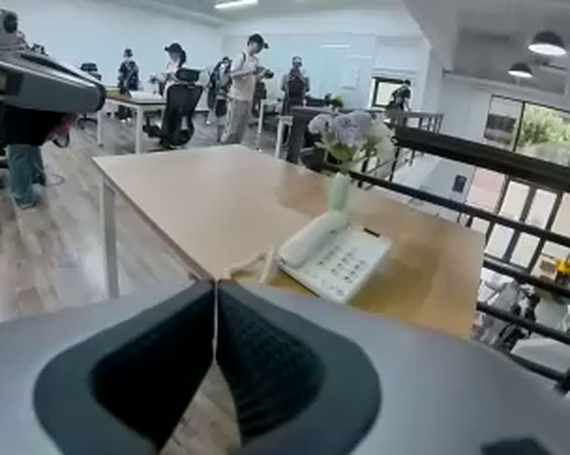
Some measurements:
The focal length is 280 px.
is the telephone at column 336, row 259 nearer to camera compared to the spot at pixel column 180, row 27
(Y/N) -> Y
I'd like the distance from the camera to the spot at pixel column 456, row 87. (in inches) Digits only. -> 226.8
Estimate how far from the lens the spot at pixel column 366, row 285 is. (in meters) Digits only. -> 0.609
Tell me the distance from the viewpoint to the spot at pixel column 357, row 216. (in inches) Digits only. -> 35.5
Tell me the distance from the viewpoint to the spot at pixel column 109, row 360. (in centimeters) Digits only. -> 6.9
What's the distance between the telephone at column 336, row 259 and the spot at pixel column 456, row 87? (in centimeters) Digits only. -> 718.7
